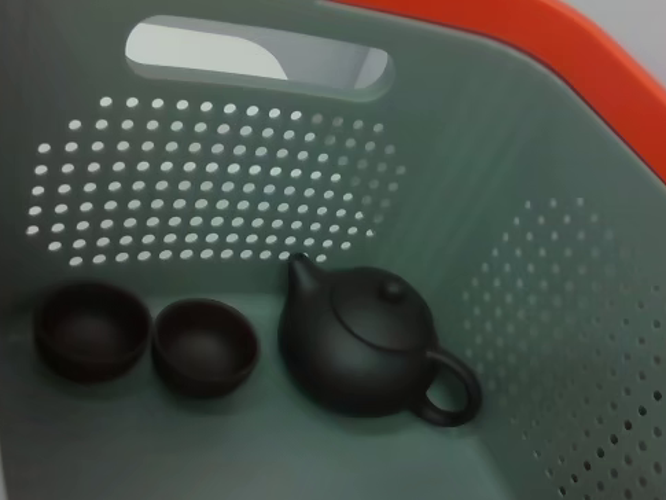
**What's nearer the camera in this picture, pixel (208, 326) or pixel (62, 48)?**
pixel (62, 48)

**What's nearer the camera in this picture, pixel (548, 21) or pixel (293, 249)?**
pixel (548, 21)

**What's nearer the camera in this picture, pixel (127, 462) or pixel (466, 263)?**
pixel (127, 462)

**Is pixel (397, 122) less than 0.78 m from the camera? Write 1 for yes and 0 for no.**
1

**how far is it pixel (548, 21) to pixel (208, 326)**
0.202 m

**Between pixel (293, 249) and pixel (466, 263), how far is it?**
0.089 m

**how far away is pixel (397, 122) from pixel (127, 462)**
0.187 m

